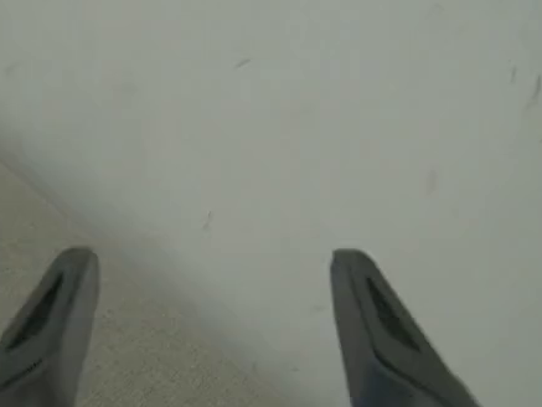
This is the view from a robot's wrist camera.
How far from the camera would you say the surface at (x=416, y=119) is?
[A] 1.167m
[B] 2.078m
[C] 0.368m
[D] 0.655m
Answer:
C
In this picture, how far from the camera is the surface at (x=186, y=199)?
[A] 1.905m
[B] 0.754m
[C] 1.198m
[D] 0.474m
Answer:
D
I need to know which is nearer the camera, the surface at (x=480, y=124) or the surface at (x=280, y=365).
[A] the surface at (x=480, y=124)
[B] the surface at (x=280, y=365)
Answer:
A
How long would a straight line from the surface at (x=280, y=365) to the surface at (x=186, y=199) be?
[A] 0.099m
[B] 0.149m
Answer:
B
